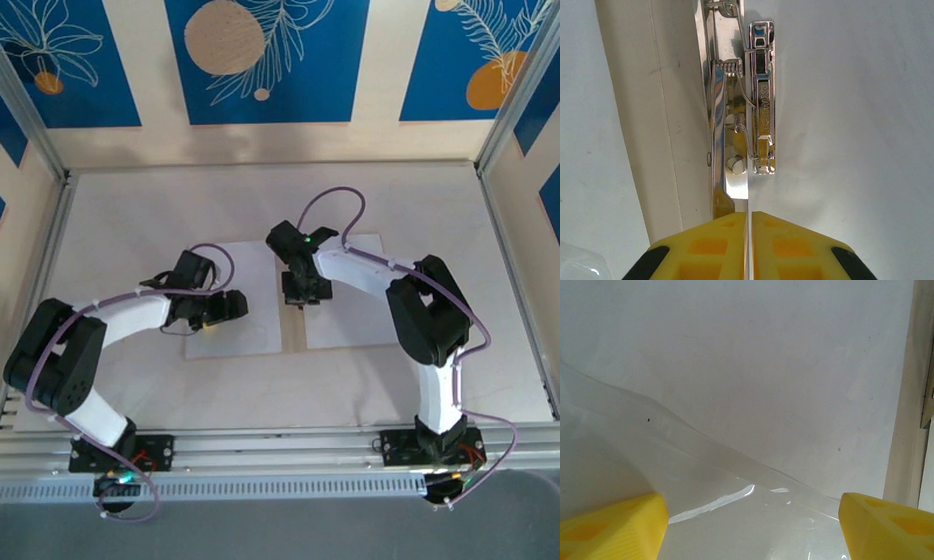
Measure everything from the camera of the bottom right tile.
Input: State the lateral offset of the sheet at pixel (764,367) with respect to the gripper tips.
Output: right: 0.2 inches
Input: How far off is the sheet at pixel (764,367) from whoever took this picture?
Output: roughly 4.0 inches
Input: Which vertical adjustment, up or down in the camera picture, aims the jaws straight at the sheet at pixel (764,367)?
Output: up
